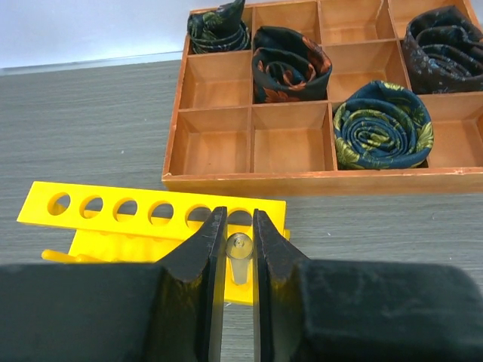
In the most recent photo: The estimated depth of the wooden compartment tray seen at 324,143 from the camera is 33cm.
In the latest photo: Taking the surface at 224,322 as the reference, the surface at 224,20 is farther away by 6cm.
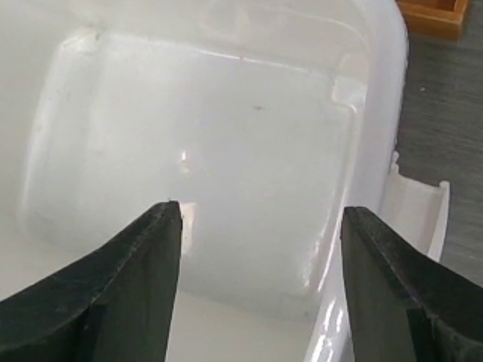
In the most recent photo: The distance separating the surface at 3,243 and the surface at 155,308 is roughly 42cm.
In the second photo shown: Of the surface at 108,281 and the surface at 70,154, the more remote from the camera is the surface at 70,154.
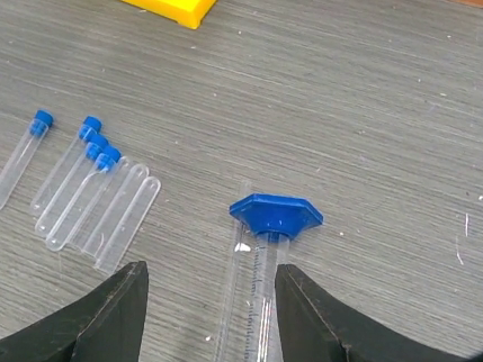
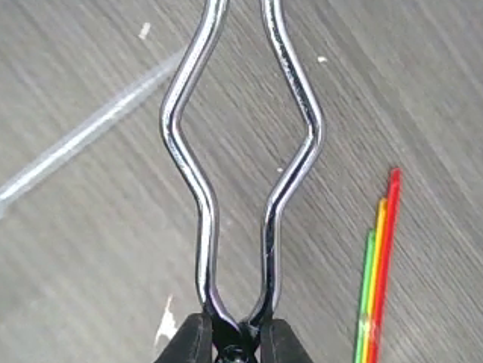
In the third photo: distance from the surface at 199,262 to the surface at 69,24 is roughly 25cm
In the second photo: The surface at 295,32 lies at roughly 35cm from the camera.
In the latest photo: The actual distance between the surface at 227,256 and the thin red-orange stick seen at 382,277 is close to 6cm.
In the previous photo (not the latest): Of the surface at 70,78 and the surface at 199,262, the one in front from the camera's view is the surface at 199,262.
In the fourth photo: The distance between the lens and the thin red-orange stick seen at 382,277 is 24cm.
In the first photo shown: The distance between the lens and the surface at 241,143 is 36cm.
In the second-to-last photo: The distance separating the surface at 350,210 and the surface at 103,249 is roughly 17cm.
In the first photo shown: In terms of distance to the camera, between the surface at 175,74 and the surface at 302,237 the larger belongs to the surface at 175,74.
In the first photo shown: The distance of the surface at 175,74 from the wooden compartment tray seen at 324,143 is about 24cm.
